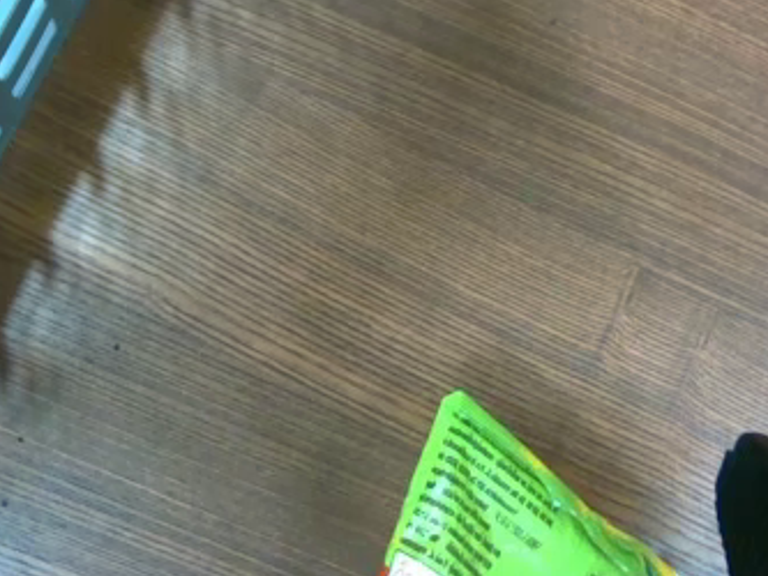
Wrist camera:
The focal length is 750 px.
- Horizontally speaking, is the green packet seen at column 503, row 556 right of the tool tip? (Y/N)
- Y.
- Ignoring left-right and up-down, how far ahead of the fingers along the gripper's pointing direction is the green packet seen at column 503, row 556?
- 0.104 m.
